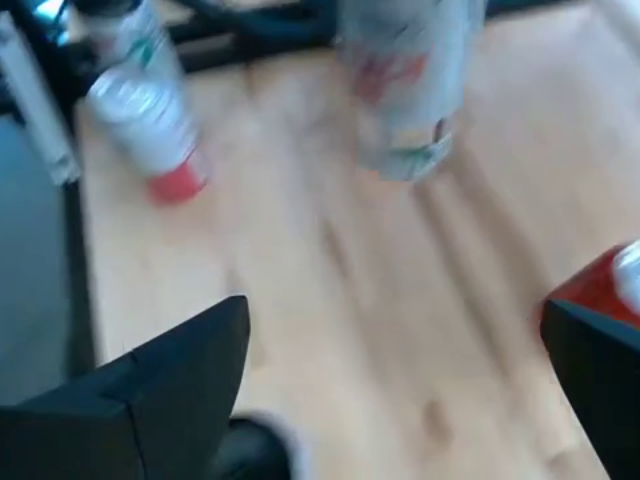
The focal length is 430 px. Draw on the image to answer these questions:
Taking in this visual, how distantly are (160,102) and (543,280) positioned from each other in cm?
37.2

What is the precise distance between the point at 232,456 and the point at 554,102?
0.51 meters

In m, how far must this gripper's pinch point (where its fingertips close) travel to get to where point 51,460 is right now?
0.08

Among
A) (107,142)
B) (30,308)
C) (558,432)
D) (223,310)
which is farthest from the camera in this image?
(107,142)

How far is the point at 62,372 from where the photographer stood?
38.3cm

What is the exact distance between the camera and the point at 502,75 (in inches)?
20.10

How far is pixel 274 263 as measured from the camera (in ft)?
1.37

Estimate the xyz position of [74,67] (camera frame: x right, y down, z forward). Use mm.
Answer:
(-266, -188, 496)

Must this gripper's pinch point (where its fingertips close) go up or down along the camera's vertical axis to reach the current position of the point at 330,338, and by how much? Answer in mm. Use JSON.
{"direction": "down", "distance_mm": 68}

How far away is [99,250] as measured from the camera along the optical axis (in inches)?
17.02

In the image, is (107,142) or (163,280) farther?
(107,142)

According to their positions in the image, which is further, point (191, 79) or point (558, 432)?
point (191, 79)

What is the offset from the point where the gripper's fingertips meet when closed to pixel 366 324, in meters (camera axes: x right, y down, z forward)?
(0.020, 0.057, 0.278)

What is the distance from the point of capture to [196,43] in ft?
1.76

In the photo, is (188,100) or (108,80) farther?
(188,100)

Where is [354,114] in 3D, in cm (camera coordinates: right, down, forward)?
(4.0, -14.4, 49.1)

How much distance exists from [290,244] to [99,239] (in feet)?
0.60

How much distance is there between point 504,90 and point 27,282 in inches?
21.33

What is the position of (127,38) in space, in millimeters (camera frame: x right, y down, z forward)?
(-152, -161, 360)

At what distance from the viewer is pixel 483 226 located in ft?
1.39

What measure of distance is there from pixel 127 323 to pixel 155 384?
36.5 centimetres

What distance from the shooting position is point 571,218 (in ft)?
1.38

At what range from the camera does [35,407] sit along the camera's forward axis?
0.192 feet

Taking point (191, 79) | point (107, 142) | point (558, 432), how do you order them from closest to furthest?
1. point (558, 432)
2. point (107, 142)
3. point (191, 79)

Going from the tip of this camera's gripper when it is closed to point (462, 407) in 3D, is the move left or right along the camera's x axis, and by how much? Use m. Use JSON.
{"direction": "right", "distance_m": 0.097}

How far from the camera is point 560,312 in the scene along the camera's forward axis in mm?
94

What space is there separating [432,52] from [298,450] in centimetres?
31.6
